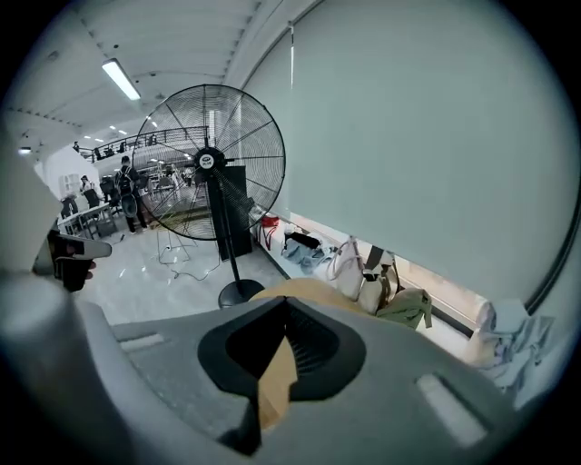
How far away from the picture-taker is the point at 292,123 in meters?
0.98

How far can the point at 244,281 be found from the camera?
3.991 ft

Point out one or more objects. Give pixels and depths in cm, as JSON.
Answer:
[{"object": "table", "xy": [300, 291], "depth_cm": 64.2}]

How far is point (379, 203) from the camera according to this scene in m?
0.61

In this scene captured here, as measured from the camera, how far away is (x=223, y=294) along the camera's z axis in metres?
1.06

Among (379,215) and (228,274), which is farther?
(228,274)

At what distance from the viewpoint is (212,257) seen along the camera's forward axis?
1.62m

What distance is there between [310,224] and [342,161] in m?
0.73

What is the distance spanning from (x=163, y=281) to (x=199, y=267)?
1.437 ft

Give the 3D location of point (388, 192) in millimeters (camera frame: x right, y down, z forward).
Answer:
(500, -174, 561)

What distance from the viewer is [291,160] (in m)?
1.10

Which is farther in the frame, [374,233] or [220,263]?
[220,263]

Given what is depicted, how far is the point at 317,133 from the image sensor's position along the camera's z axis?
81.5 cm

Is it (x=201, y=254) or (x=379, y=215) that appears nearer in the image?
(x=379, y=215)

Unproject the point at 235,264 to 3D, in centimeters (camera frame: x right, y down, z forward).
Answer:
(-36.5, 26.0, 93.8)

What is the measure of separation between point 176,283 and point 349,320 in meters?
1.68

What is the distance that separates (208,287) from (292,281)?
3.149 ft

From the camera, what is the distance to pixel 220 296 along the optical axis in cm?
104.7
